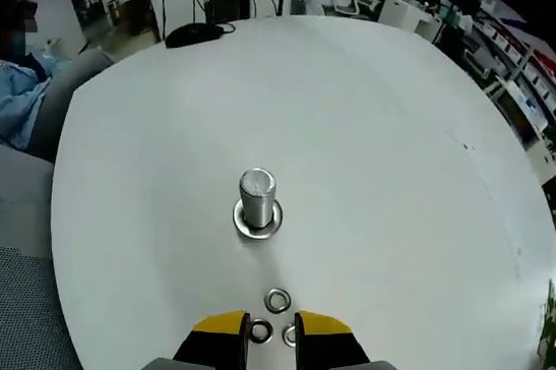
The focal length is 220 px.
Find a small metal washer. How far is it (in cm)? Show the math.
Position in the image: (276, 291)
Edge pixels: (265, 306), (288, 295)
Apparent span = √((288 - 265)² + (306 - 295)²) = 25 px
Real span ≈ 1.9 cm
Distance from the camera = focal length · real span / apparent span = 220 · 1.9 / 25 = 16.7 cm
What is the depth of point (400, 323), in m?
0.143
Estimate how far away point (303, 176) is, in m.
0.187
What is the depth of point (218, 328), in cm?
8.7
